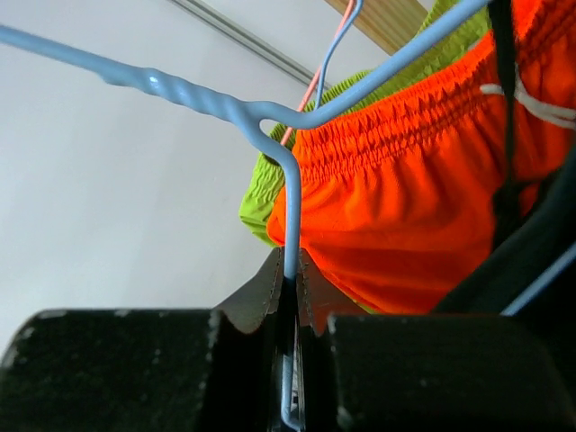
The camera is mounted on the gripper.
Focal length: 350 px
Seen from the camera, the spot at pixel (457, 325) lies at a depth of 0.037 m.
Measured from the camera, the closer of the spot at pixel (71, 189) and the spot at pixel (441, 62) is the spot at pixel (441, 62).
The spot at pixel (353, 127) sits 0.267 m from the camera.
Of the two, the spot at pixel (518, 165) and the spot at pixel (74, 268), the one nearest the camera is the spot at pixel (518, 165).
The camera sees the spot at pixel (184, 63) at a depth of 0.845 m.
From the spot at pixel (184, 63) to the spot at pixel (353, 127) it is 0.725 m.
